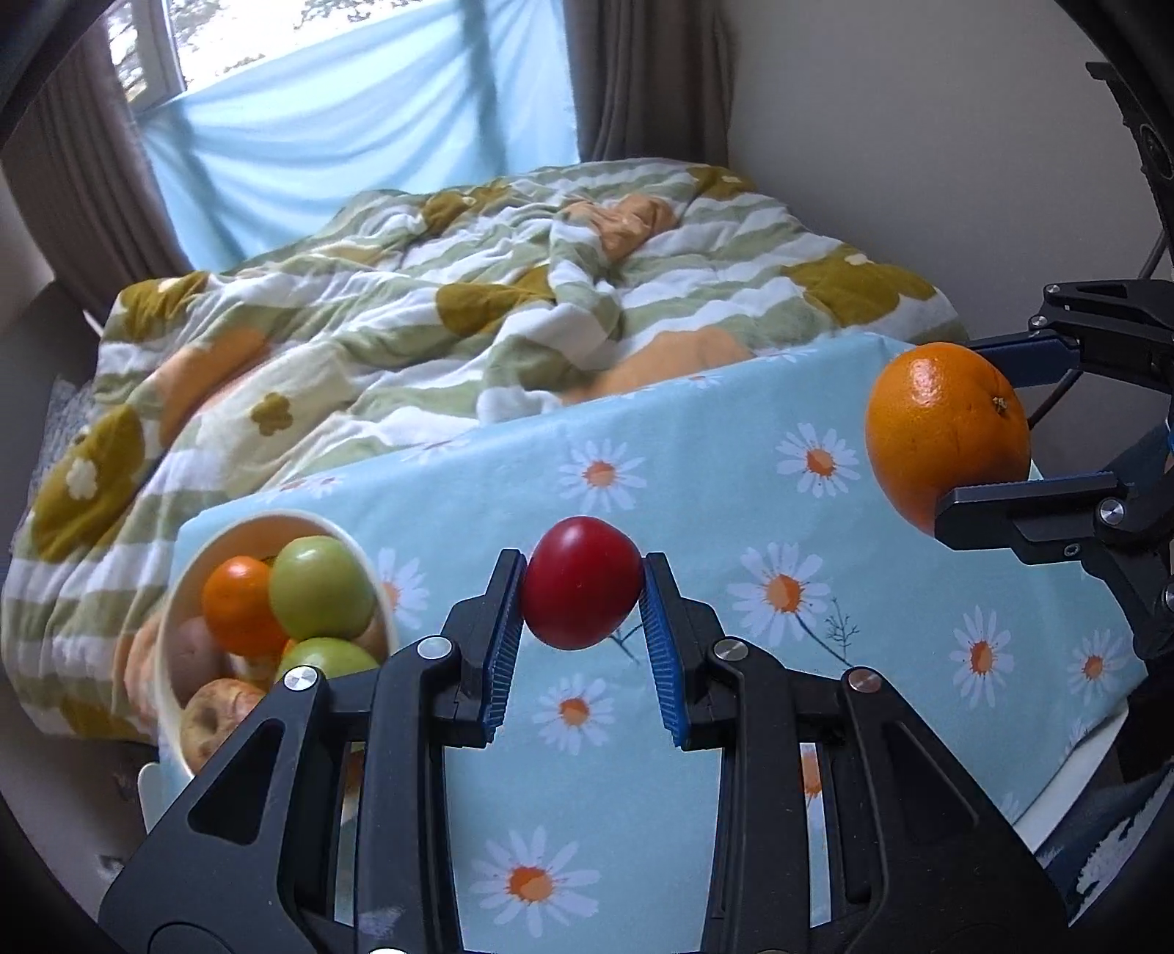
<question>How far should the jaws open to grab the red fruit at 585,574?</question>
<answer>0.029 m.</answer>
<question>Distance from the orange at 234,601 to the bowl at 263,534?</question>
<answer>0.064 m.</answer>
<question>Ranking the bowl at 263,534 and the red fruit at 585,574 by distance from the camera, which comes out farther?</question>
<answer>The bowl.</answer>
